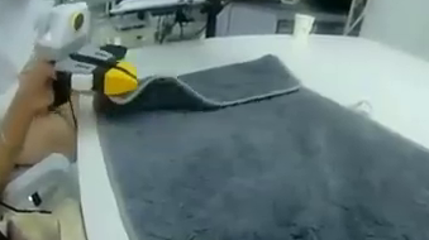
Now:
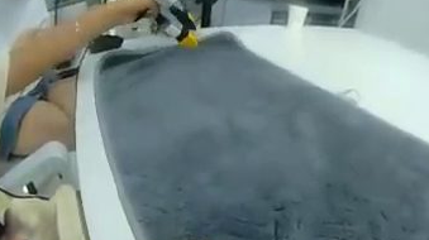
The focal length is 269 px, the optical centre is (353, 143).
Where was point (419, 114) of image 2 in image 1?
out of view
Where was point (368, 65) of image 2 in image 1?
[378, 75]
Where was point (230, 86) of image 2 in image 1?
[239, 100]
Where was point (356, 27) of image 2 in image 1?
[362, 35]
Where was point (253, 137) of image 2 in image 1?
[265, 155]
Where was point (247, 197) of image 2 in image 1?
[262, 224]
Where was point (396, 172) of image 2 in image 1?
[417, 191]
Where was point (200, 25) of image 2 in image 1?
[205, 35]
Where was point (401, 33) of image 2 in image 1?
[406, 40]
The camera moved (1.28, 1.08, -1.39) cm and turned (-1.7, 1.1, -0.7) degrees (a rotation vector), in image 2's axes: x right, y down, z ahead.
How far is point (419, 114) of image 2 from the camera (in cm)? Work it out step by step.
Match in image 1: out of view, so can't triangulate
Estimated depth ~ 44.9 cm
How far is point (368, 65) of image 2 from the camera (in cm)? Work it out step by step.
Match in image 1: (378, 75)
Lens distortion: small
Corrected for the turn = (378, 75) rotated by (1.7, -1.1, 0.7) degrees = (374, 67)
Shift in x = 374 - 368 = 6 px, too small to triangulate
Estimated depth ~ 65.4 cm
